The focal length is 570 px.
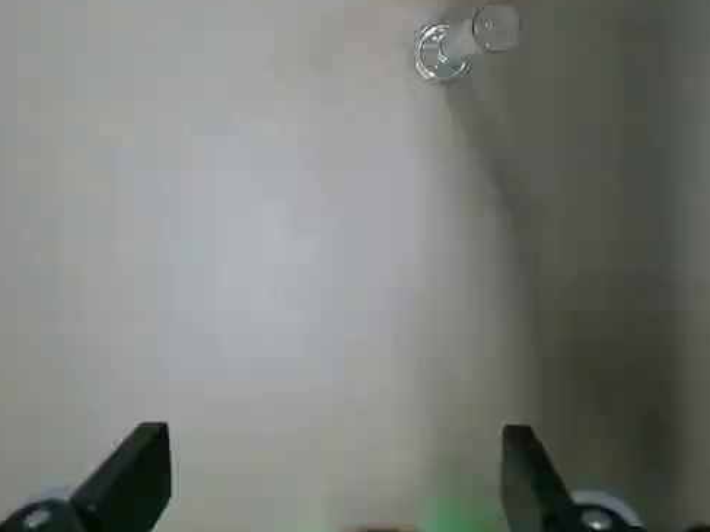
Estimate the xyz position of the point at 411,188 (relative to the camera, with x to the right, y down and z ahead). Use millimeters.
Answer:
(60, -82, 595)

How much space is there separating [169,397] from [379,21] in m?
0.479

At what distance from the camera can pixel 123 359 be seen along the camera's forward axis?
2.160 ft

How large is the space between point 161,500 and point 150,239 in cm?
51.5

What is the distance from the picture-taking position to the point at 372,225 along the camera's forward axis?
608mm

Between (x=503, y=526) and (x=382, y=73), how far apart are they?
22.56 inches

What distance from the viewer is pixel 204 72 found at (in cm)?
56.3

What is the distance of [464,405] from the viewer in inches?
26.41

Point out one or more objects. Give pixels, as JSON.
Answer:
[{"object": "graduated cylinder", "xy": [465, 41]}]

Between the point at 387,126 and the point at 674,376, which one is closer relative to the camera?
the point at 387,126

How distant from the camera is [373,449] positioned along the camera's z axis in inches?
27.17

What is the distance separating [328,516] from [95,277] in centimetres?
40.5

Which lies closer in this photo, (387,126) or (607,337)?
(387,126)

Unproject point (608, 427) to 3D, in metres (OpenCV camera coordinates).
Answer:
(0.306, 0.195, 0.677)

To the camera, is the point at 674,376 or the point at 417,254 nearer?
the point at 417,254

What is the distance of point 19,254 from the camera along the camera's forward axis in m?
0.623

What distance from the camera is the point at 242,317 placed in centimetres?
64.1

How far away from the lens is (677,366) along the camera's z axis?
2.141 ft
